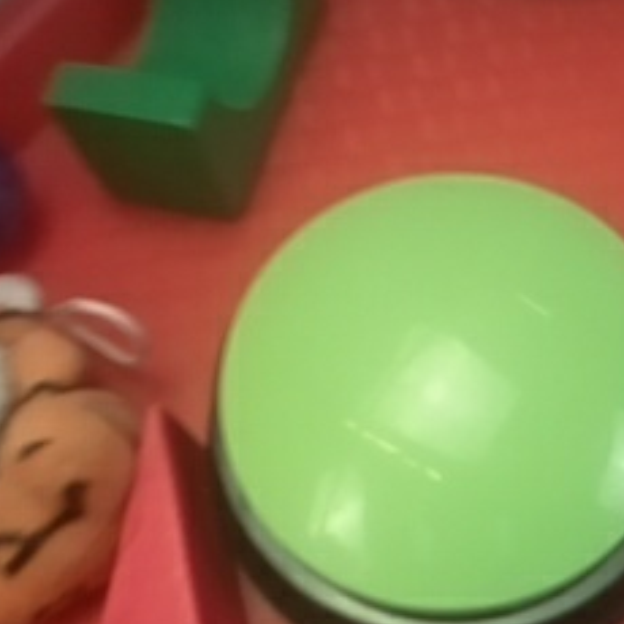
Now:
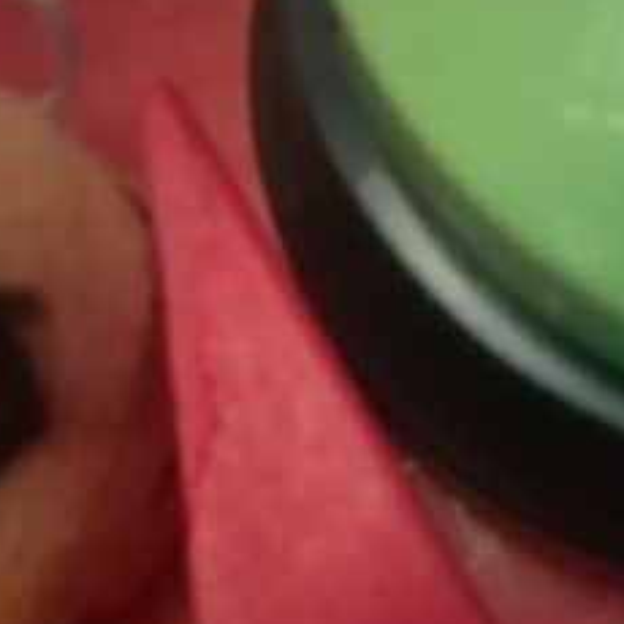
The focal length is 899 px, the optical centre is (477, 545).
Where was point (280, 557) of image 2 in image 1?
[143, 583]
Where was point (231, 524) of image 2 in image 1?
[131, 567]
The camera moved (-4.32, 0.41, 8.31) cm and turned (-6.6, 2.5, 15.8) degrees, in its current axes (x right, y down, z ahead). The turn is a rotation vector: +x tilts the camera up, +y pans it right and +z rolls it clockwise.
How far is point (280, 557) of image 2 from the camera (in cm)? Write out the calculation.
Same point in image 1: (143, 583)
Lens distortion: small
Without the rotation = (143, 583) rotated by (6.6, -2.5, -15.8) degrees = (109, 577)
Disparity in x = 109 - 280 = -171 px
Pixels from centre = 109 - 477 = -368 px
Depth = (focal length * move right - pixels from centre * move ahead) / disparity = (899 * (-4.32) - (-368) * 8.31) / (-171) = (-3883.68 - (-3058.08)) / (-171) = -825.6 / (-171) = 4.8 cm
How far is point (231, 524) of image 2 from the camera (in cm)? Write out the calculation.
Same point in image 1: (131, 567)
Lens distortion: small
Without the rotation = (131, 567) rotated by (6.6, -2.5, -15.8) degrees = (92, 565)
Disparity in x = 92 - 231 = -139 px
Pixels from centre = 92 - 477 = -385 px
Depth = (focal length * move right - pixels from centre * move ahead) / disparity = (899 * (-4.32) - (-385) * 8.31) / (-139) = (-3883.68 - (-3199.35)) / (-139) = -684.33 / (-139) = 4.9 cm
